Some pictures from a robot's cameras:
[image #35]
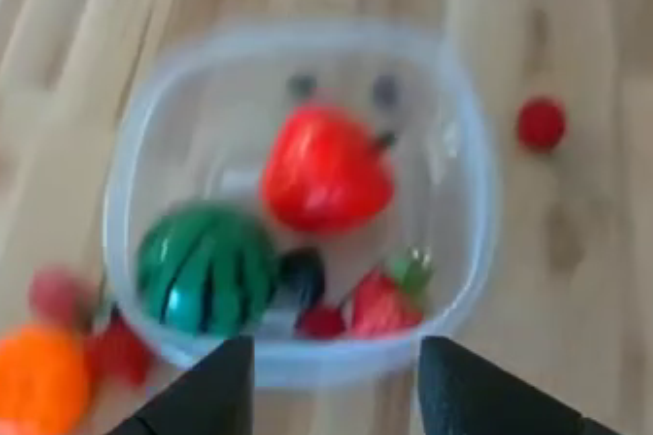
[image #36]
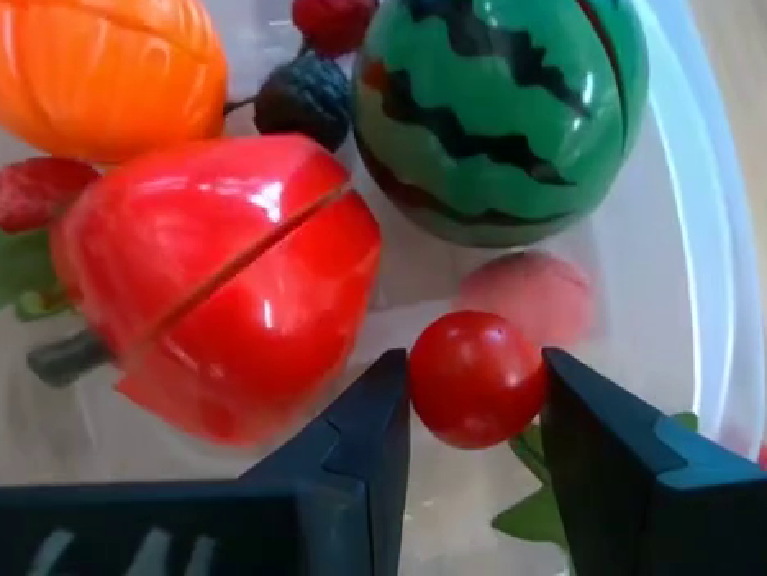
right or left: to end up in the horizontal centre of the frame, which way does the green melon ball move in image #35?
right

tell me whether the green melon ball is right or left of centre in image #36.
right

